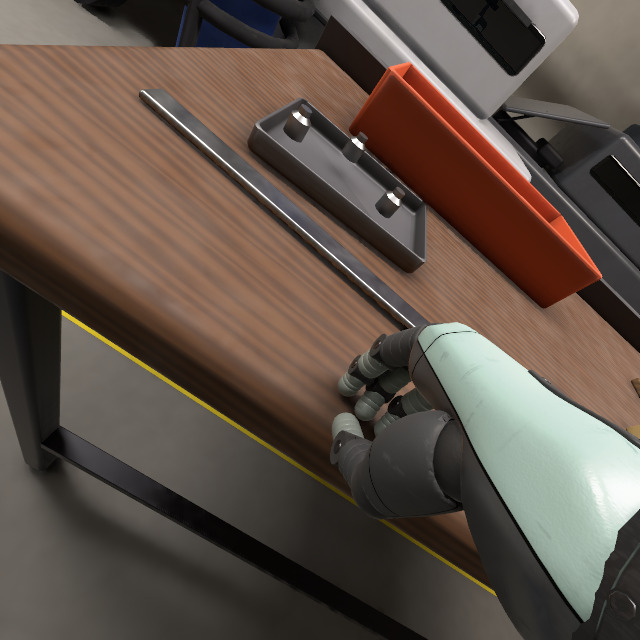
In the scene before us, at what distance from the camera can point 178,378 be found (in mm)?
195

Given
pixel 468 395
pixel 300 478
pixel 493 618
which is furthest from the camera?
pixel 493 618

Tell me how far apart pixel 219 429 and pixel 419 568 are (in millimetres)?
889

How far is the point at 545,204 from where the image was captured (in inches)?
28.42

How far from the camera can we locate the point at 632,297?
8.988 feet

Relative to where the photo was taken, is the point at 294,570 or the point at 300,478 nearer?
the point at 294,570

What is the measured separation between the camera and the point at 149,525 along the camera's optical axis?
2.653 ft

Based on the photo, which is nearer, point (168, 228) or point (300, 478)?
point (168, 228)

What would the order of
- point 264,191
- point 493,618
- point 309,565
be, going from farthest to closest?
point 493,618, point 309,565, point 264,191

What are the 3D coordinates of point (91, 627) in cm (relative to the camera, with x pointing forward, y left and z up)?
(67.1, 48.0, -64.6)

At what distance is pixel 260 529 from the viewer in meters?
0.94

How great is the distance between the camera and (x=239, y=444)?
3.407 ft

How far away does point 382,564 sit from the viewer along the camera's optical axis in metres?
1.09

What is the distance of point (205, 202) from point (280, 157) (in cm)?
10.7

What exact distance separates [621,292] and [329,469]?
3.63 meters

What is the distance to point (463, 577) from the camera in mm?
1245

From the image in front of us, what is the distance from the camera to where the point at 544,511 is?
0.198 feet

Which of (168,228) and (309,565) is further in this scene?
(309,565)

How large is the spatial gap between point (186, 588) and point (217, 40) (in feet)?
6.82

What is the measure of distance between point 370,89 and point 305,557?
4.207 ft

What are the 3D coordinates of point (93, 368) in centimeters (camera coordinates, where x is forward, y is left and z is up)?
(92.3, 65.4, -14.0)

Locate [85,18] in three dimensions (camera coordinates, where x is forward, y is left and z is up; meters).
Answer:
(1.817, 1.334, 1.715)

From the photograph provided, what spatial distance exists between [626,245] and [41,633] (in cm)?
378.7
